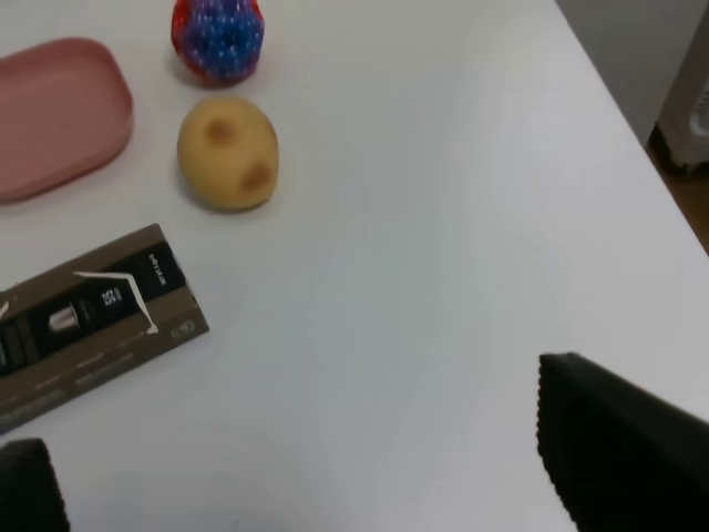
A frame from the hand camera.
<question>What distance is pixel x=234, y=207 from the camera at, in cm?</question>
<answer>39.3 cm</answer>
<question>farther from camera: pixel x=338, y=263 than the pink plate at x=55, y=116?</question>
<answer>nope</answer>
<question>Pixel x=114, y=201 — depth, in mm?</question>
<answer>414 mm</answer>
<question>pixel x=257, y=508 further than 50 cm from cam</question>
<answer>nope</answer>
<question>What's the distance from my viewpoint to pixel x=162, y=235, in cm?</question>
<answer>35.7 cm</answer>
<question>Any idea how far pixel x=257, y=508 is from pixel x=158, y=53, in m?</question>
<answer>0.340 m</answer>
